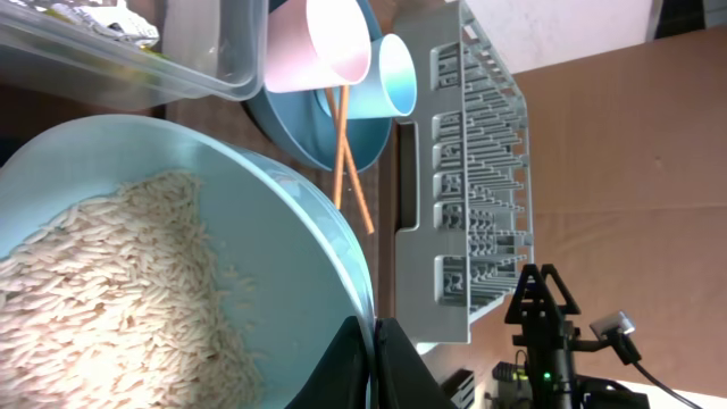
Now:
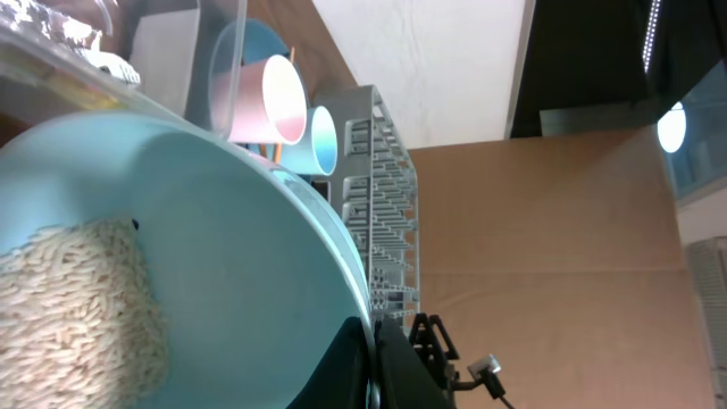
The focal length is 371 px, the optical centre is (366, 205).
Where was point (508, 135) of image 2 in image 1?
[652, 36]
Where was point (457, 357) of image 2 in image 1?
[577, 312]
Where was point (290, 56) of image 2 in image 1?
out of view
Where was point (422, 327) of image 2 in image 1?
[531, 280]
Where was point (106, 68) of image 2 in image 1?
[116, 25]
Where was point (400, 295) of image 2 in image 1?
[510, 240]
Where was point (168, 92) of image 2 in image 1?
[202, 43]
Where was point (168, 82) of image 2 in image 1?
[201, 33]
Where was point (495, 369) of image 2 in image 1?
[627, 330]
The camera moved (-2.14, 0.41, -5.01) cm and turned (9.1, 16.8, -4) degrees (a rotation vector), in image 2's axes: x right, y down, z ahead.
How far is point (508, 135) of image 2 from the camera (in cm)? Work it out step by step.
Same point in image 1: (652, 36)
Lens distortion: small
With the camera's turn undone = (652, 36) rotated by (-9.1, -16.8, 4) degrees = (505, 135)
Disparity in x = 505 − 508 = -3 px, too small to triangulate
Depth by eye ≈ 115.2 cm
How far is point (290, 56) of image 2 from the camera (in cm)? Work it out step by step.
Same point in image 1: out of view, so can't triangulate
Depth by eye ≈ 42.4 cm
